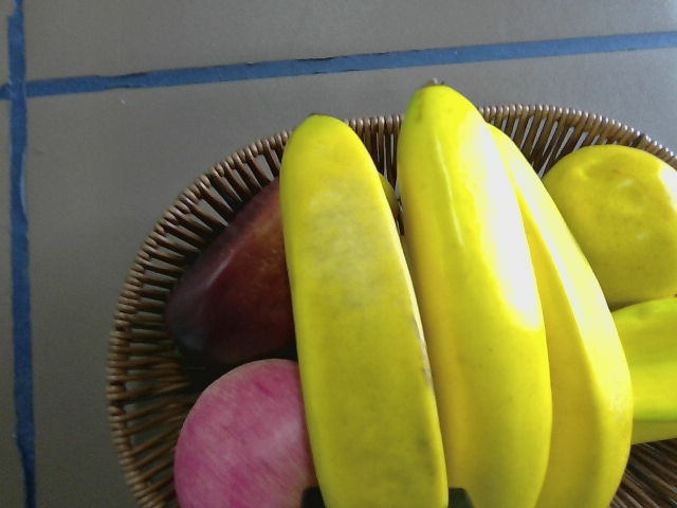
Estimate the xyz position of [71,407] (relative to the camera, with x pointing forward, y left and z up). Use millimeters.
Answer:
(262, 144, -83)

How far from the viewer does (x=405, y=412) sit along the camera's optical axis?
0.411 feet

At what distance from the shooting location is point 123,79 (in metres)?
0.282

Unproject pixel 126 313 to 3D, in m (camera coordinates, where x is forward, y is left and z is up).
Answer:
(0.225, 0.098, -0.028)

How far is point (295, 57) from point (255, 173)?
0.090m

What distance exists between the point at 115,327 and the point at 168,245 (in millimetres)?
44

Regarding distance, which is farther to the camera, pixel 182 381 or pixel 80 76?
pixel 80 76

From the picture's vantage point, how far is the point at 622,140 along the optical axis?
24.2 centimetres

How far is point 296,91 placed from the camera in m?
0.285

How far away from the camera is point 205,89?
0.283m

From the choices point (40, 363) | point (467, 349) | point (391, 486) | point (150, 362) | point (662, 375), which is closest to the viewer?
point (391, 486)

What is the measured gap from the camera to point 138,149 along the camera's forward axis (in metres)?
0.278

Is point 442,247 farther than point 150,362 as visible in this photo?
No

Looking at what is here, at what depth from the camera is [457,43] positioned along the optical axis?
0.954 feet

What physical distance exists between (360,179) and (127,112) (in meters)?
0.196

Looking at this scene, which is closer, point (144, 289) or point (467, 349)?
point (467, 349)

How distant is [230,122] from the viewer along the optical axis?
282mm

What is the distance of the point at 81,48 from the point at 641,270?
314 millimetres

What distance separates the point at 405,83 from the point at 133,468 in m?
0.245

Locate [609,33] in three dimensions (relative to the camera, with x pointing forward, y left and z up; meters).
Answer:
(0.295, -0.163, 0.133)

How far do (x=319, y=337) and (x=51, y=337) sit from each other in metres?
0.203

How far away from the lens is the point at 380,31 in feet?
0.952

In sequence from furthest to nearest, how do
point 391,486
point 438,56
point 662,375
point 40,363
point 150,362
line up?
1. point 438,56
2. point 40,363
3. point 150,362
4. point 662,375
5. point 391,486
